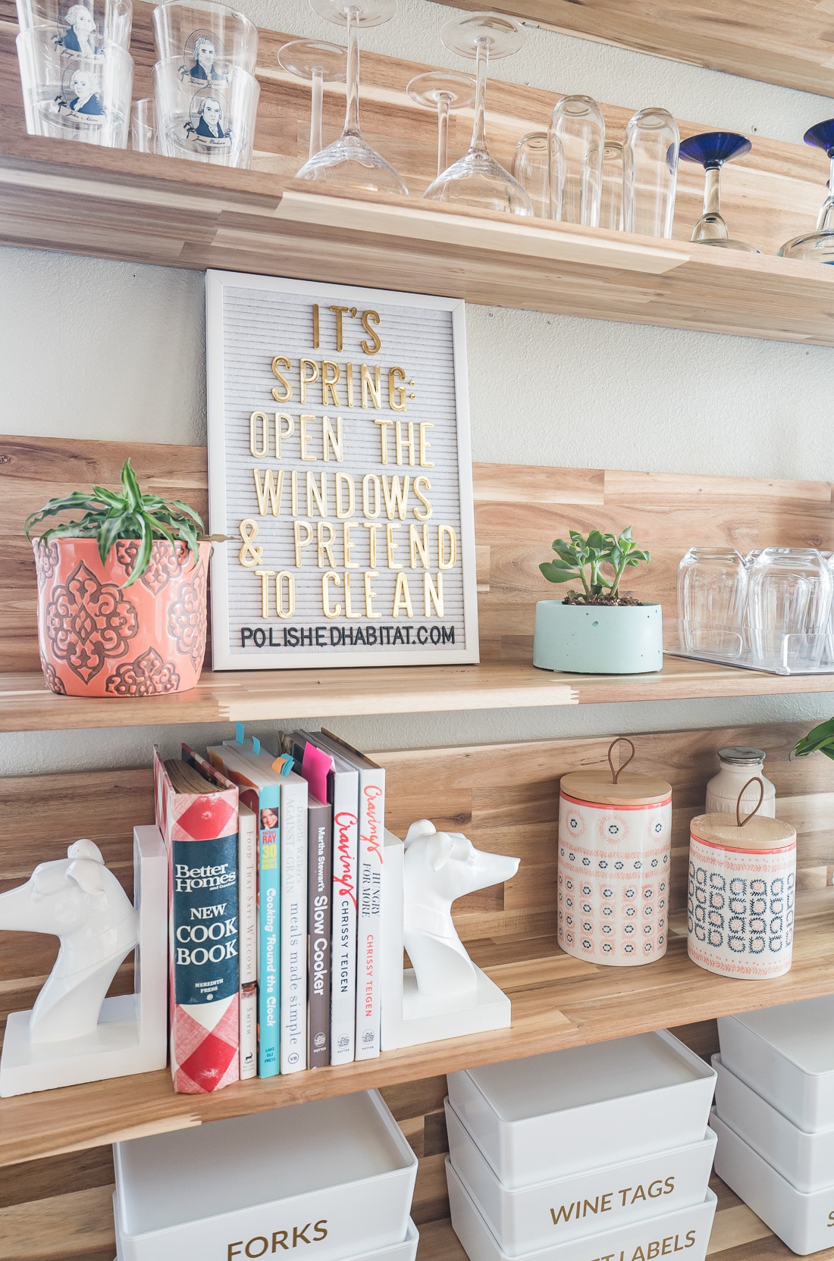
Input: distance from the white ceramic dog bookend at pixel 433,940 to the upside down wine glass at pixel 478,159?
a. 1.527 m
b. 0.729 m
Output: b.
Input: Is it the ceramic canister with wooden lid at pixel 615,864 or the book with red checkered cover at pixel 202,926 that's farther from the camera?
a. the ceramic canister with wooden lid
b. the book with red checkered cover
Output: a.
Input: Check whether the distance from the camera to the surface at 687,757 is below 2 m.
a. No
b. Yes
Output: b.
Input: Quick one: depth of the white lidded box at pixel 579,1193?
a. 11.815 m
b. 1.155 m
c. 5.443 m
d. 2.508 m
Output: b.
